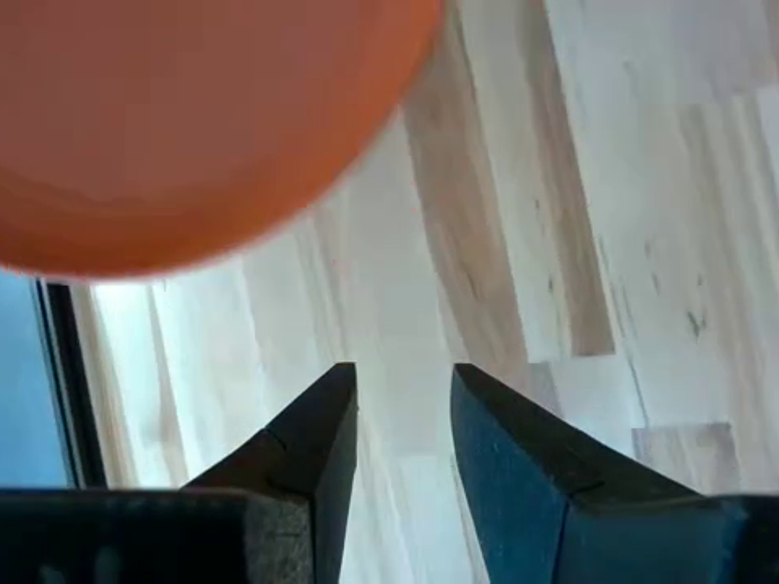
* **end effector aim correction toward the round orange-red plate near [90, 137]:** left 8.9 cm and up 4.7 cm
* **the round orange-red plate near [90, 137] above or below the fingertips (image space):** above
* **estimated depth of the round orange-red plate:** 15.1 cm
